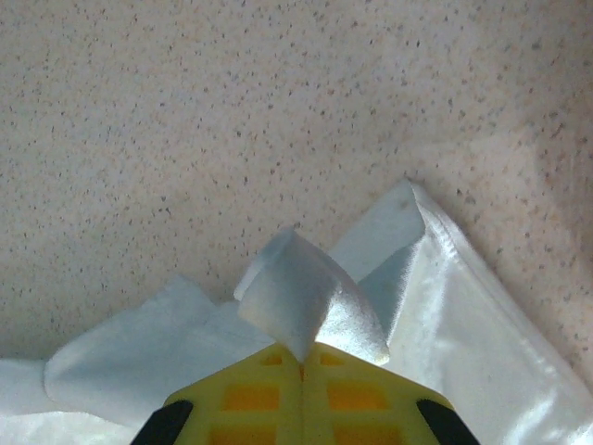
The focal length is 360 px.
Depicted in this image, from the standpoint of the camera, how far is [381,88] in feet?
0.676

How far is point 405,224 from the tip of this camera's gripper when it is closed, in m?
0.128

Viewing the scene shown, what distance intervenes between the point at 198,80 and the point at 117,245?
14.4cm

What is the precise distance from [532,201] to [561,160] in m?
0.023

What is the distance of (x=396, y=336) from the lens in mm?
204

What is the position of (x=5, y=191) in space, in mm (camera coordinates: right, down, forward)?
(-281, -33, 344)

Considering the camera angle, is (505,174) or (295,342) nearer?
(295,342)

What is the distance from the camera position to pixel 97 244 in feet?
0.978

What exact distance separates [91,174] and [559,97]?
32.3 centimetres

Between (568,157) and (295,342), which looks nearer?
(295,342)

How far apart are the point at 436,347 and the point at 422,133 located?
0.118 metres

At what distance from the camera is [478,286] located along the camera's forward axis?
0.624 feet

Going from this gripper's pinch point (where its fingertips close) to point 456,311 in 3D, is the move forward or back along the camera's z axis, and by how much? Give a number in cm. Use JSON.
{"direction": "forward", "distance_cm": 10.2}

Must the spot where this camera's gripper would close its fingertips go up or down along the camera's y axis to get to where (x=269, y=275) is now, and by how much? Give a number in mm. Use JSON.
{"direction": "up", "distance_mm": 21}

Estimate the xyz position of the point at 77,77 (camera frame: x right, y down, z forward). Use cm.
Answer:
(-18.5, -12.5, 30.1)

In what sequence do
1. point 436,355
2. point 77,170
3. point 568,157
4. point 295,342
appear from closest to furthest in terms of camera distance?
point 295,342
point 568,157
point 436,355
point 77,170

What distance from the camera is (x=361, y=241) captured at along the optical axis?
212 mm

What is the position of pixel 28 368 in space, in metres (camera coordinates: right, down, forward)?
(-0.248, 0.131, 0.329)

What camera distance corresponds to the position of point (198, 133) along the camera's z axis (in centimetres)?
25.5

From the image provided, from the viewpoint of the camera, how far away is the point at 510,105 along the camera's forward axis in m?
0.182

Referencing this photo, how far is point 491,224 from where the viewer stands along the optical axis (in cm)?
18.7

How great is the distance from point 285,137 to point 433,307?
5.26 inches

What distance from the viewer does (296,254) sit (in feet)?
0.331

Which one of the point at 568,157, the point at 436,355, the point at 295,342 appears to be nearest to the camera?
the point at 295,342

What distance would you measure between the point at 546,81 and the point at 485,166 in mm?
48

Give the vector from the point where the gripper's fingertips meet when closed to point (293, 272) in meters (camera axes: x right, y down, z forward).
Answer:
(-0.003, -0.022, 0.004)
